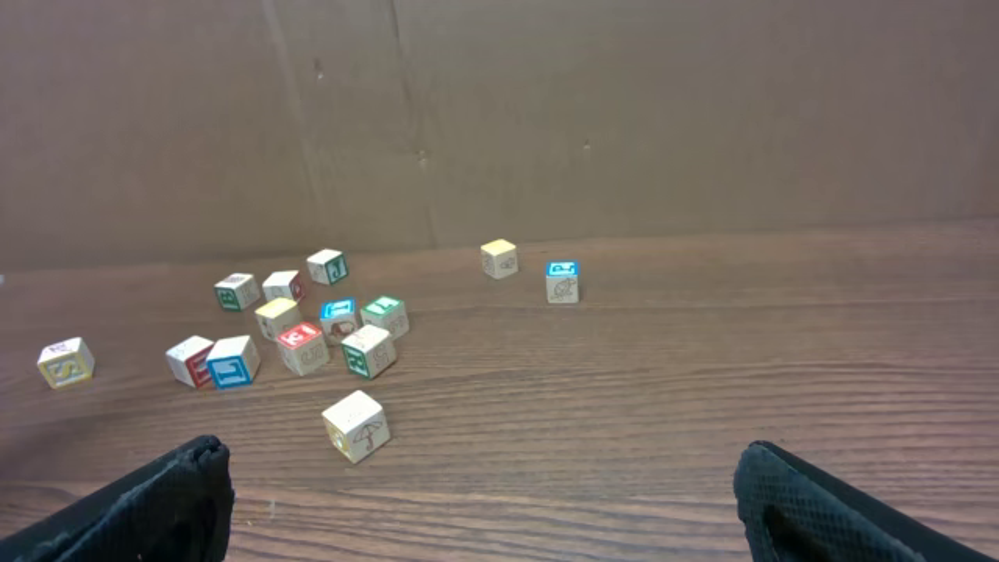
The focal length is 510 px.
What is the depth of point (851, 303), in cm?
43.5
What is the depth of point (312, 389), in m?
0.41
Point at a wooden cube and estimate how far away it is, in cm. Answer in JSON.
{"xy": [369, 350], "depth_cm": 40.6}
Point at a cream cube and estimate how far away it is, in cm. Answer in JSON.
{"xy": [278, 314], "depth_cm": 47.3}
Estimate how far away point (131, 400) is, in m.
0.43
